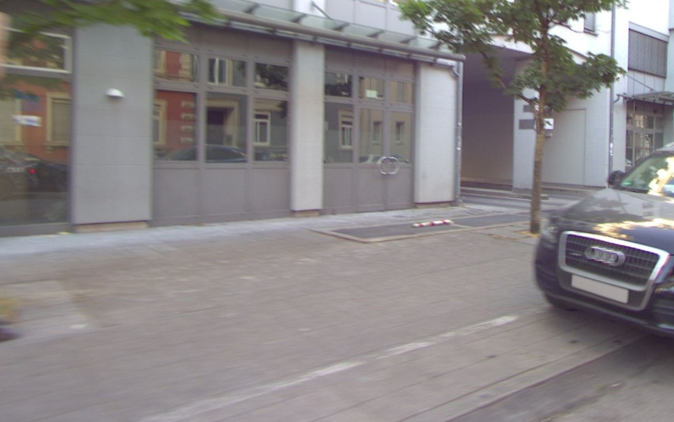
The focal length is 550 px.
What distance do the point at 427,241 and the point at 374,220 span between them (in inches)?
92.5

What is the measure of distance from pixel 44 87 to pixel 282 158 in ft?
14.3

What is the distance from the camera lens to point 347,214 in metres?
11.3

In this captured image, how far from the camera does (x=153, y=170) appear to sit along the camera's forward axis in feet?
31.5

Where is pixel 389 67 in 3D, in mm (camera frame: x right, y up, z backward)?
(1210, 3151, -12257)

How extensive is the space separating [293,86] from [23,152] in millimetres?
4865

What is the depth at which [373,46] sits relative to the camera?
11.5 m

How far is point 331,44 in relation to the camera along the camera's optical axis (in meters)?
11.3

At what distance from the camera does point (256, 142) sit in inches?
416

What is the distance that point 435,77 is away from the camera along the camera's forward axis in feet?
42.4

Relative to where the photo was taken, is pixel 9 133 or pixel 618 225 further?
pixel 9 133

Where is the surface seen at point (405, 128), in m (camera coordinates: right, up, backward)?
(1.88, 2.17, -14.78)

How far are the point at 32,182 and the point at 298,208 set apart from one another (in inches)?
188

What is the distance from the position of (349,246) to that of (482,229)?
280 centimetres

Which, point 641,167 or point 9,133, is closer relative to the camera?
point 641,167

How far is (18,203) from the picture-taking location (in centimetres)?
1032

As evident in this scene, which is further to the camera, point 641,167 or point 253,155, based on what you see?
point 253,155

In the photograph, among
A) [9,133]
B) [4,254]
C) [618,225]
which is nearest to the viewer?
[618,225]

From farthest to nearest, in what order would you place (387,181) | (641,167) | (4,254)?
(387,181) > (4,254) > (641,167)

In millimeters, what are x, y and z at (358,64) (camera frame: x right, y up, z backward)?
(489, 3078, -11782)

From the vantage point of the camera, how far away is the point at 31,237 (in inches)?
332

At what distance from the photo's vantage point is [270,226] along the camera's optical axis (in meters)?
9.49

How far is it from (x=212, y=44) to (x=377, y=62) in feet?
12.5
